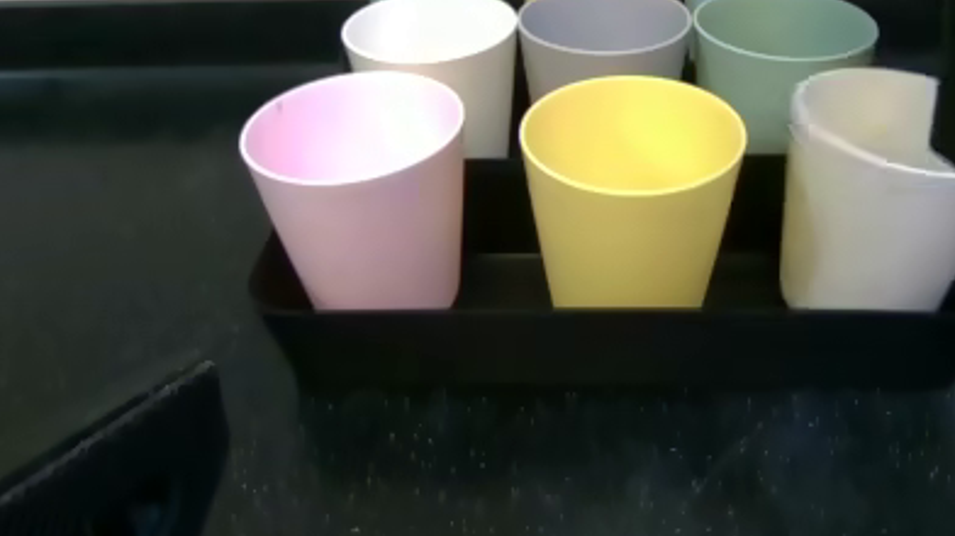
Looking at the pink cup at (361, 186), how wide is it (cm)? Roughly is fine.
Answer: 7 cm.
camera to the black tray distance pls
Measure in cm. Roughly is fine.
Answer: 26 cm.
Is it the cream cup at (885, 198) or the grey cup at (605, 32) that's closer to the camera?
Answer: The cream cup.
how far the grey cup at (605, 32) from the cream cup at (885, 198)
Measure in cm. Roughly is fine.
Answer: 17 cm.
